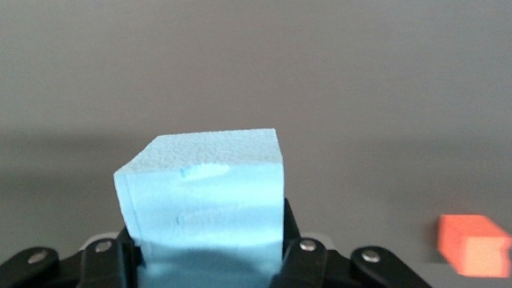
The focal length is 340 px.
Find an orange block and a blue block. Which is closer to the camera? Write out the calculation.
Orange block: at (474, 245), depth ≈ 47.8 cm
Blue block: at (203, 196), depth ≈ 11.6 cm
Comparison: 11.6 < 47.8
Closer: blue block
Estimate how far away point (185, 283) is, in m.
0.123
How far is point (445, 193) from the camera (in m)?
0.527
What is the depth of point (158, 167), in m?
0.120
